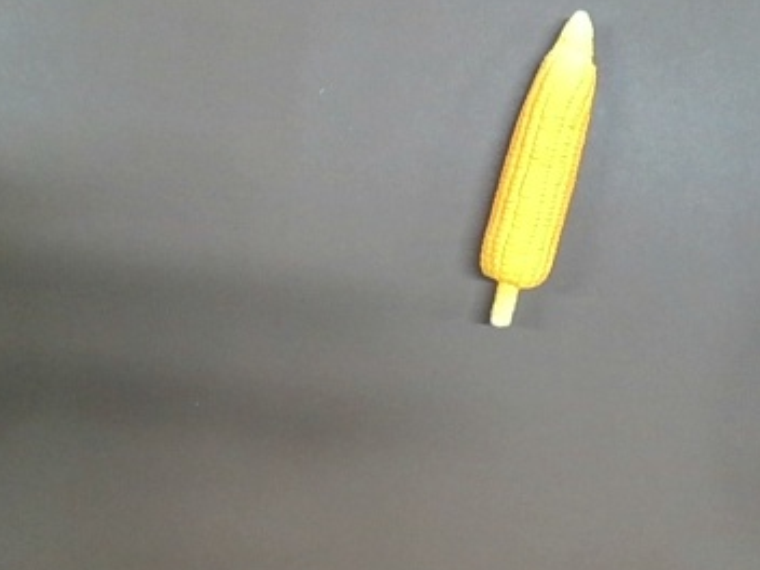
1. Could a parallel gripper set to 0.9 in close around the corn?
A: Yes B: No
B
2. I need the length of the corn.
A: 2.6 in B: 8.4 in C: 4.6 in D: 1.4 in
B
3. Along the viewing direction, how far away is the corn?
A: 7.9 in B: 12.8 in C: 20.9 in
C
